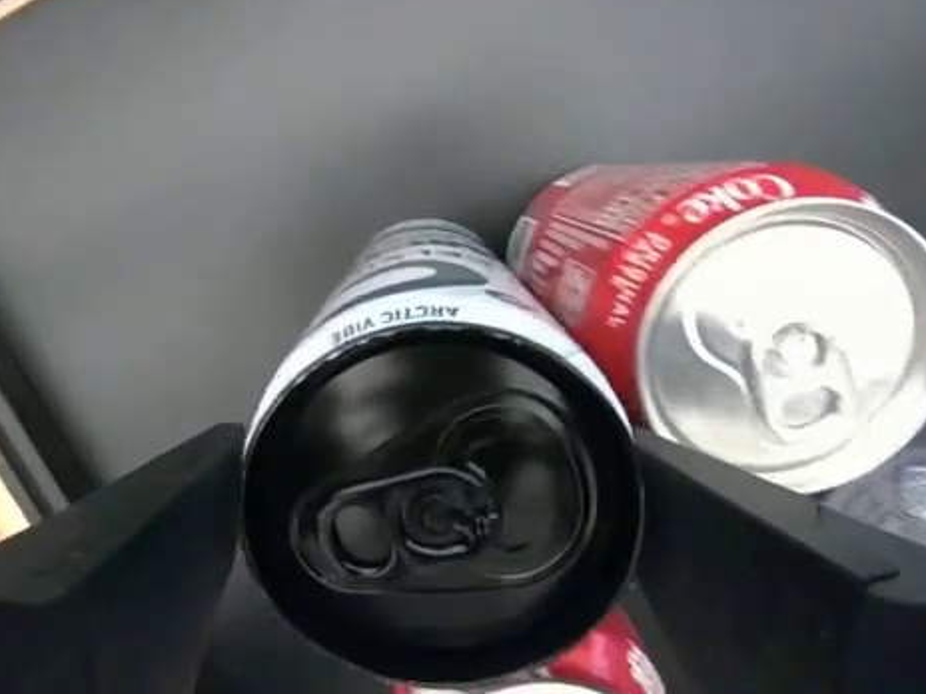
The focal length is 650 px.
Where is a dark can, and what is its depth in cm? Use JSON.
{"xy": [442, 473], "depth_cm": 8.9}
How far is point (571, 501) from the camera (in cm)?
9.1
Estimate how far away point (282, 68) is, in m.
0.224
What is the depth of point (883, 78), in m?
0.215
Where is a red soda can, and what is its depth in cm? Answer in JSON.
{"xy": [753, 298], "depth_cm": 11.1}
